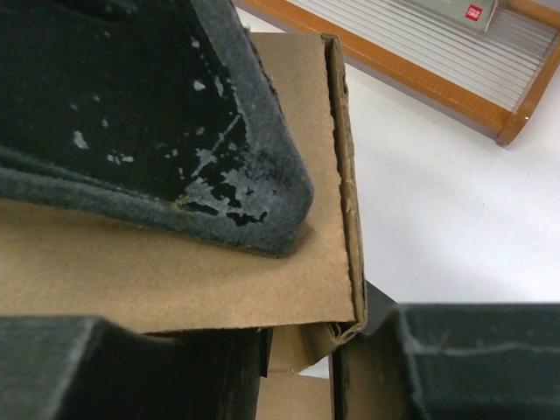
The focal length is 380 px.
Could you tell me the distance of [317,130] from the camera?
0.067 metres

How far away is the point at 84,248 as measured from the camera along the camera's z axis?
60 mm

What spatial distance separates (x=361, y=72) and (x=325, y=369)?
9.91 inches

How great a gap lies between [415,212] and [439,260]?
0.127 feet

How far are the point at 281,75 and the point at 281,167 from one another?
0.093 feet

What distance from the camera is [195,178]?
0.167 ft

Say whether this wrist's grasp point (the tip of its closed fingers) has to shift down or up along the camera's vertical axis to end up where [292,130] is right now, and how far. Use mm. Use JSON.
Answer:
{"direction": "up", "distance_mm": 32}

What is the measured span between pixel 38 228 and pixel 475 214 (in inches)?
10.70

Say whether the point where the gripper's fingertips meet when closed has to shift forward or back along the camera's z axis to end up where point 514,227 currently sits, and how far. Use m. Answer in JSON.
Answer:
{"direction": "forward", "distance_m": 0.110}

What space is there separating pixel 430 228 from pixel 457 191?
4.2 centimetres

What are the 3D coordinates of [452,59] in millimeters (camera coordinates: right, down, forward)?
(162, -142, 341)

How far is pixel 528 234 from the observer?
10.09 inches

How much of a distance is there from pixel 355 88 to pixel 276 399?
249 mm

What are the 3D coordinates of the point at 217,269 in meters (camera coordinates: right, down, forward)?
(-0.009, 0.009, 0.059)

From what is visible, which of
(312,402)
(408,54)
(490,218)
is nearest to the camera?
(312,402)

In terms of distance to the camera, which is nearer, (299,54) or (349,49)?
(299,54)

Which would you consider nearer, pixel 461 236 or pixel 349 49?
pixel 461 236

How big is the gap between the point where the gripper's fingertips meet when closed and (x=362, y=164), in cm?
15.7

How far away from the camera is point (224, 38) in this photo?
0.147ft

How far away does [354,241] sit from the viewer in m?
0.059

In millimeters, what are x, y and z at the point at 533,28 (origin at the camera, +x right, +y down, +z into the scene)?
(255, -183, 357)

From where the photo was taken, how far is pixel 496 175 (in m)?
0.282

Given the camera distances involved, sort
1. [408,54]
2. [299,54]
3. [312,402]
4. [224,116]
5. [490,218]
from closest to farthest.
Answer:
[224,116]
[299,54]
[312,402]
[490,218]
[408,54]

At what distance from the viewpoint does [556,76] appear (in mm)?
339

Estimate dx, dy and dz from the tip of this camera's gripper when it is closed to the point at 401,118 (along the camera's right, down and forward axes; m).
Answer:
(0.094, -0.095, 0.161)

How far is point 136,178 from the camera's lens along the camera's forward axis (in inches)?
1.97

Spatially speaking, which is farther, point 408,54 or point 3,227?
point 408,54
